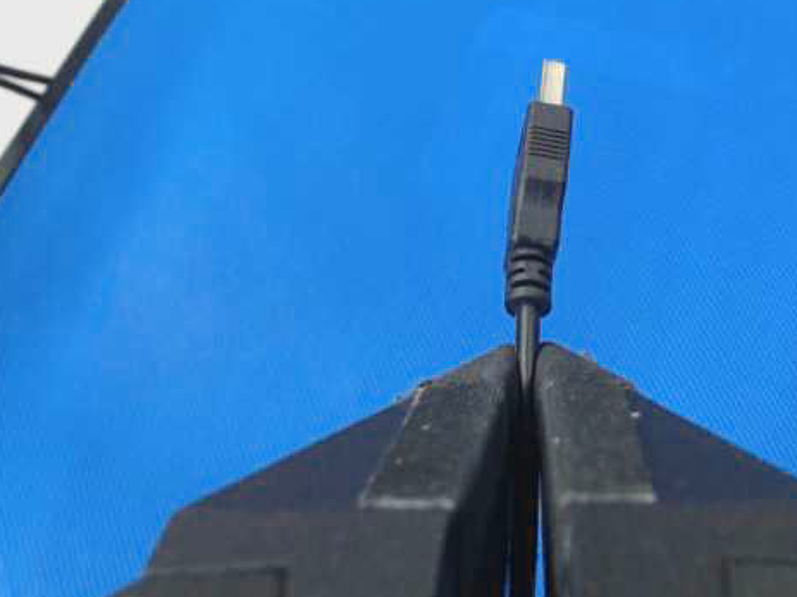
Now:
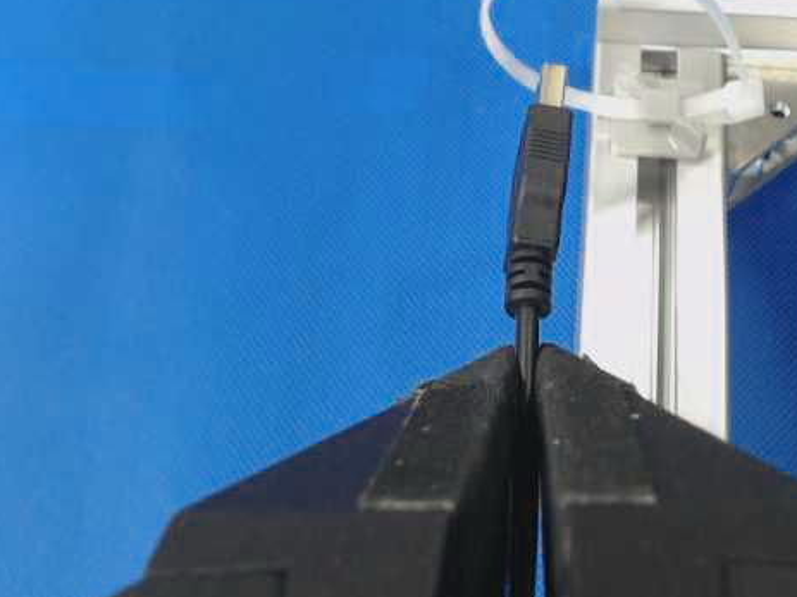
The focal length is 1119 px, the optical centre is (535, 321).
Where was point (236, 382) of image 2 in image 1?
[742, 317]
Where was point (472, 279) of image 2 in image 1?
out of view
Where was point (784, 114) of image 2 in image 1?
out of view
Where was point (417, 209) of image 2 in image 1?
out of view
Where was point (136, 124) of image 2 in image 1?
[654, 76]
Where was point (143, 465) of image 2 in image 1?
[658, 373]
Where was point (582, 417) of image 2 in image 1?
on the gripper
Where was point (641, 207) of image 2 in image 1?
out of view
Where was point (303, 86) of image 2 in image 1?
out of view
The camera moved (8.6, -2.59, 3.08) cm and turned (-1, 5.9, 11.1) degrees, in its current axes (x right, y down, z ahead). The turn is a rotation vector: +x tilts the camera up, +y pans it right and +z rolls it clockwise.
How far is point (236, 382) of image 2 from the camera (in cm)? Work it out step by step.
Match in image 1: (742, 317)
Lens distortion: small
Without the rotation = (742, 317) rotated by (1, -5.9, -11.1) degrees = (619, 270)
Shift in x = 619 - 236 = 383 px
Pixels from centre = 619 - 535 = 84 px
Depth = (focal length × move right - pixels from centre × move ahead) / shift = (1119 × 8.6 - 84 × 3.08) / 383 = (9623.4 - 258.72) / 383 = 9364.68 / 383 = 24.5 cm
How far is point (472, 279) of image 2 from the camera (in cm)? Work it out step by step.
Match in image 1: out of view, so can't triangulate
Depth by eye ≈ 25.6 cm
